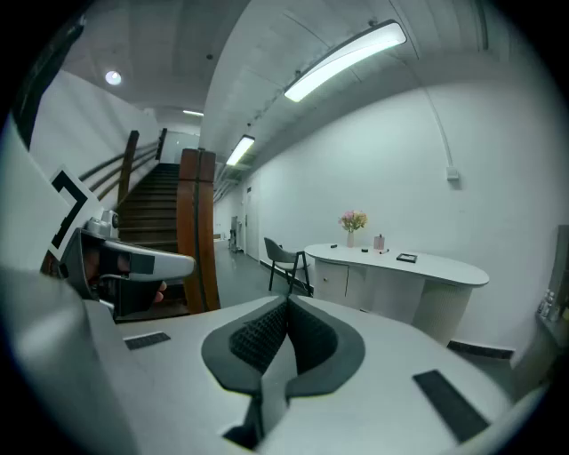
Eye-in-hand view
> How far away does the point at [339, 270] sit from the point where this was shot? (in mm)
Close to 830 millimeters.
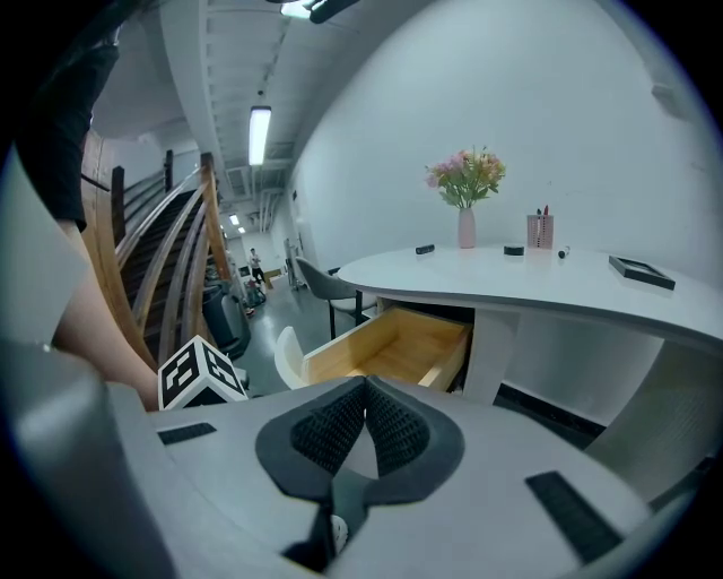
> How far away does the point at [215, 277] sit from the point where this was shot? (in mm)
Close to 1936 millimeters.
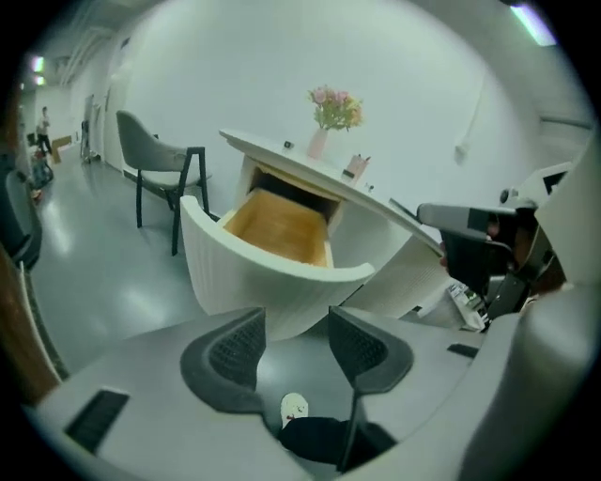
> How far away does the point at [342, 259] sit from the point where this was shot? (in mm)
Close to 1080 millimeters.
